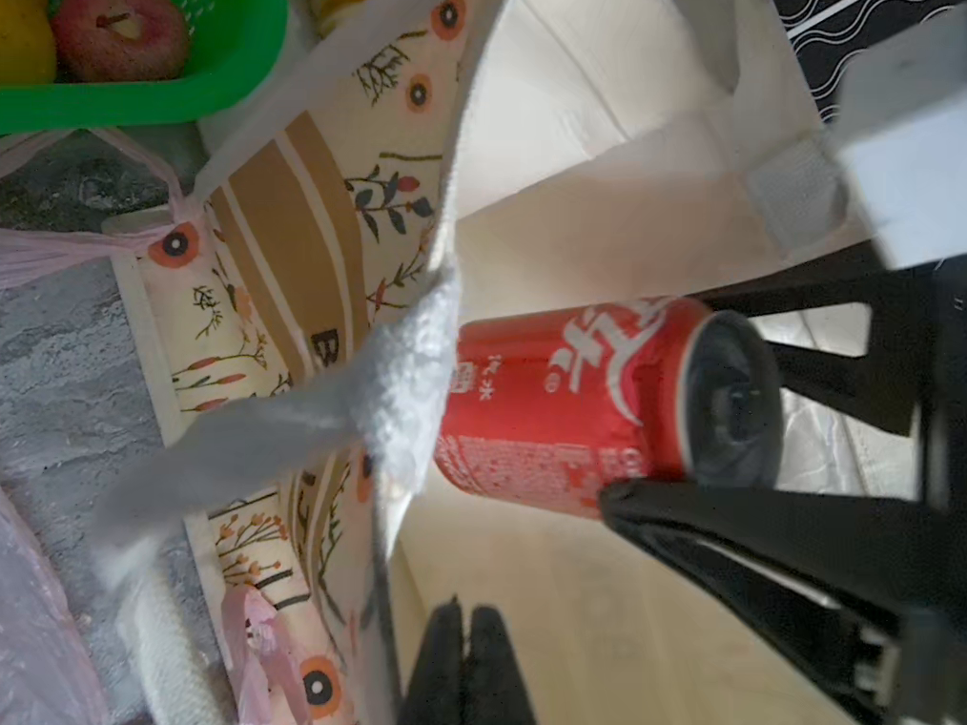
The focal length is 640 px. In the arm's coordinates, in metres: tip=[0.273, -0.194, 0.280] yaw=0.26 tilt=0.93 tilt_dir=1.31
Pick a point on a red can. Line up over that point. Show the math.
Red can: at (564, 407)
Where the gripper would land: (154, 544)
Offset right in the image: about 0.071 m
Offset up in the image: about 0.043 m
Image right, in the arm's axes = (cos(yaw), sin(yaw)) = (cos(0.26), sin(0.26)) = (0.966, 0.257)
Image up, in the arm's axes = (-sin(yaw), cos(yaw)) = (-0.257, 0.966)
Move = offset right * image right + offset up * image up = 0.071 * (0.966, 0.257) + 0.043 * (-0.257, 0.966) = (0.058, 0.060) m
Goal = tip + move = (0.273, -0.194) + (0.058, 0.060) = (0.331, -0.134) m
Distance to move = sqrt(0.058^2 + 0.060^2) = 0.083 m
Lined up already (within 0.02 m)? 0.083 >= 0.02, so no
